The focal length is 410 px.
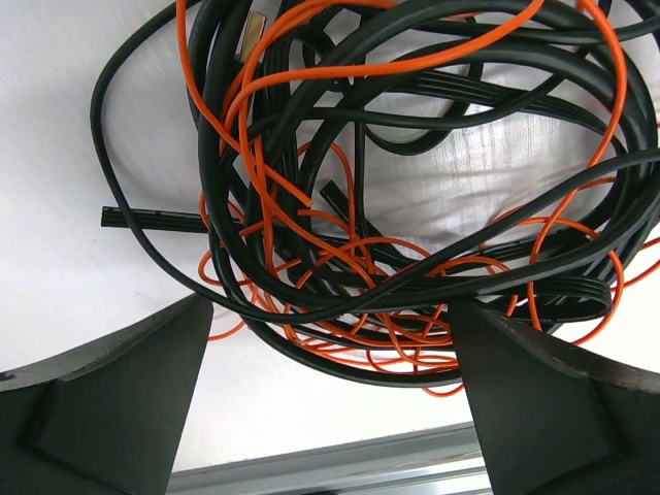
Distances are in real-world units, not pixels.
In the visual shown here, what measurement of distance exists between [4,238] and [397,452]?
0.234 meters

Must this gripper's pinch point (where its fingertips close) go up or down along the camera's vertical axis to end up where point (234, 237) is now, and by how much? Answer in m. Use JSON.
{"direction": "up", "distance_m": 0.022}

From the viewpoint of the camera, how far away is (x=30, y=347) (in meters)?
0.196

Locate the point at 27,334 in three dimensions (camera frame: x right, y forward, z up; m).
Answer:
(-0.146, 0.191, -0.039)

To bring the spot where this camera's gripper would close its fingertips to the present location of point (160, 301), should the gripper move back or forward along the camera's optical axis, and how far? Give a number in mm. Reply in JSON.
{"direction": "forward", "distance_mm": 30}

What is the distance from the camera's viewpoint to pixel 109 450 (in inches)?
3.27

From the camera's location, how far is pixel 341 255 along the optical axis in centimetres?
13.7

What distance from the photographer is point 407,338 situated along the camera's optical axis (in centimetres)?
16.0

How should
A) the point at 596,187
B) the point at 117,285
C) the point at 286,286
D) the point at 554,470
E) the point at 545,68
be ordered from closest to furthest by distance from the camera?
the point at 554,470 < the point at 545,68 < the point at 286,286 < the point at 596,187 < the point at 117,285

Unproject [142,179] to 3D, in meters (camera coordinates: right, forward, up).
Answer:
(-0.069, 0.147, 0.027)

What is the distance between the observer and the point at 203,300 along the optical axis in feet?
0.466

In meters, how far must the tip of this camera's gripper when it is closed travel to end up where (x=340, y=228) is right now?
0.027

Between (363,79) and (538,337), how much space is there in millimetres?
79

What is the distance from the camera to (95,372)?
0.257 ft

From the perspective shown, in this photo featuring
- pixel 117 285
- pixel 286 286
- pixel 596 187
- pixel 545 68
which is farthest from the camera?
pixel 117 285

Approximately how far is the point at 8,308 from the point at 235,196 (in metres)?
0.131

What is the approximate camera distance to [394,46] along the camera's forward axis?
12.1cm

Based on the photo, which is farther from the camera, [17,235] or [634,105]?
[17,235]

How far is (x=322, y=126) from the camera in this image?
11.4 centimetres

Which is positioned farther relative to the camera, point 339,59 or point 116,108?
point 116,108

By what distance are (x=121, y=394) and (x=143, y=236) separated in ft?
0.241

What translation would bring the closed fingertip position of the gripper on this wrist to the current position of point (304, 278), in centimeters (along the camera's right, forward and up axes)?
(-0.9, 0.1, 0.8)

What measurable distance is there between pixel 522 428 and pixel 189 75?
4.45 inches

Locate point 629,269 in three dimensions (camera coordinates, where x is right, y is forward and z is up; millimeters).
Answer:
(126, 170, -7)

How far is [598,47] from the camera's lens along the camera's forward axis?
0.099m

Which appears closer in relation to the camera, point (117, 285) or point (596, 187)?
point (596, 187)

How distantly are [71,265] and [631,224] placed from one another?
0.207 metres
